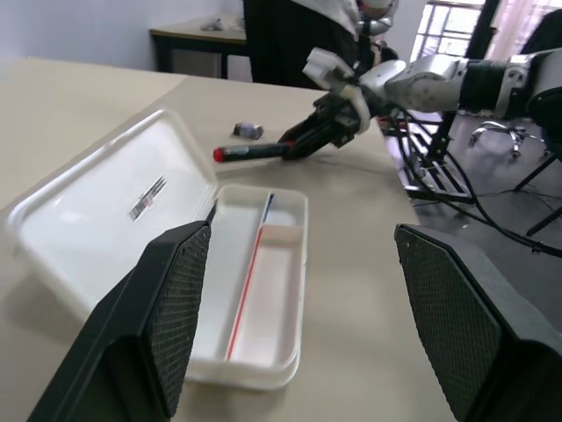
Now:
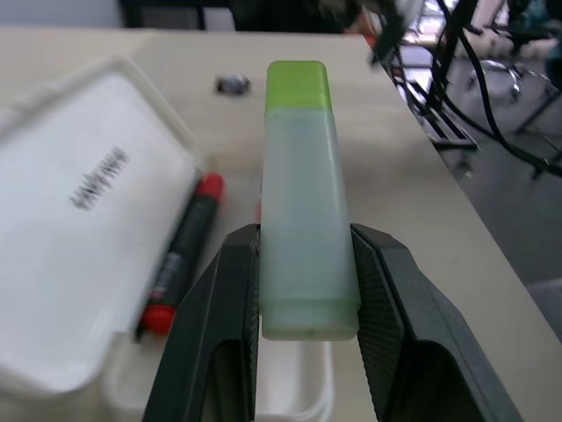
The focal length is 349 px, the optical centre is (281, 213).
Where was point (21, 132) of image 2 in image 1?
[103, 162]
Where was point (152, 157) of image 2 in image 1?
[183, 186]
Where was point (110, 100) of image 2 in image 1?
[158, 141]
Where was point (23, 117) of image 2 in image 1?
[106, 152]
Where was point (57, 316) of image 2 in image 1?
hidden
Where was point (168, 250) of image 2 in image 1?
hidden
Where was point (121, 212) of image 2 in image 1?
[159, 225]
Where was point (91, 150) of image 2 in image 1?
[144, 178]
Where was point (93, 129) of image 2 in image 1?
[146, 162]
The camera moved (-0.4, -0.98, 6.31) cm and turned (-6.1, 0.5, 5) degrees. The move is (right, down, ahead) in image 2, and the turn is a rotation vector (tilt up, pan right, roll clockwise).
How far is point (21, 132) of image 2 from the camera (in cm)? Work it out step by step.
Same point in image 1: (103, 162)
Lens distortion: small
With the camera's turn undone = (103, 162) rotated by (6.1, -0.5, -5) degrees = (90, 139)
Parallax in x = 90 − 21 = 69 px
Pixels from centre = 90 − 281 = -191 px
Depth = (focal length × move right − pixels from centre × move ahead) ÷ parallax = (349 × (-0.4) − (-191) × 6.31) ÷ 69 = (-139.6 − (-1205.21)) ÷ 69 = 1065.61 ÷ 69 = 15.4 cm
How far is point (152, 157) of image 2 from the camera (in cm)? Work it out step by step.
Same point in image 1: (183, 186)
Lens distortion: small
With the camera's turn undone = (183, 186) rotated by (6.1, -0.5, -5) degrees = (175, 157)
Parallax in x = 175 − 152 = 23 px
Pixels from centre = 175 − 281 = -106 px
Depth = (focal length × move right − pixels from centre × move ahead) ÷ parallax = (349 × (-0.4) − (-106) × 6.31) ÷ 23 = (-139.6 − (-668.86)) ÷ 23 = 529.26 ÷ 23 = 23.0 cm
